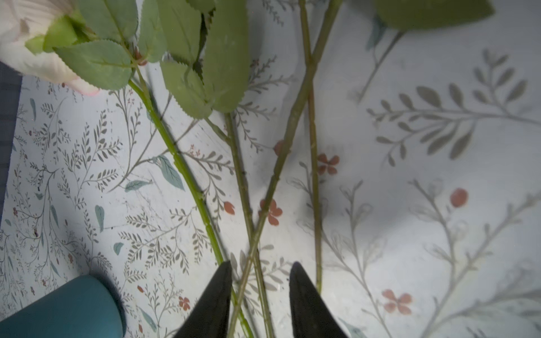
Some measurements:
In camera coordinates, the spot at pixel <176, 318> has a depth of 18 cm.
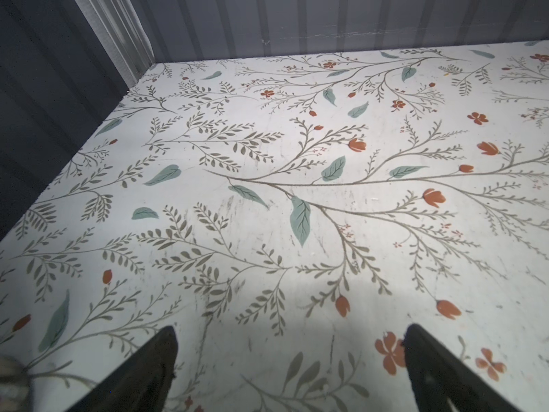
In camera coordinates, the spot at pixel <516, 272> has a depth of 13 cm.
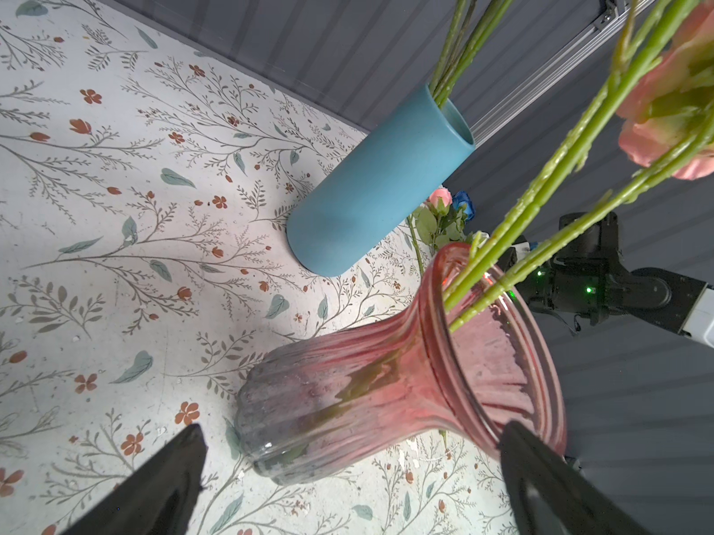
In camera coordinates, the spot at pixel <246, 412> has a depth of 23 cm.
